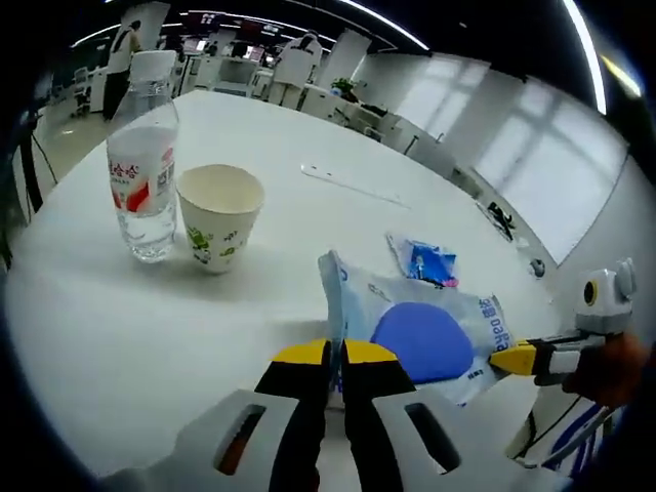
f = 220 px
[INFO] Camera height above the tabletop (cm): 17.8
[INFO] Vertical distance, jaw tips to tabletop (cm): 6.7
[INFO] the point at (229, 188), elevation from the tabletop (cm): 6.8
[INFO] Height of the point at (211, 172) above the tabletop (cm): 7.7
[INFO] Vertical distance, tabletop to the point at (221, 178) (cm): 7.4
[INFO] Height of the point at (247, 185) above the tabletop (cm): 7.6
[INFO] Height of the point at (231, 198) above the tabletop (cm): 5.9
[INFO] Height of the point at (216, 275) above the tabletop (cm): 0.0
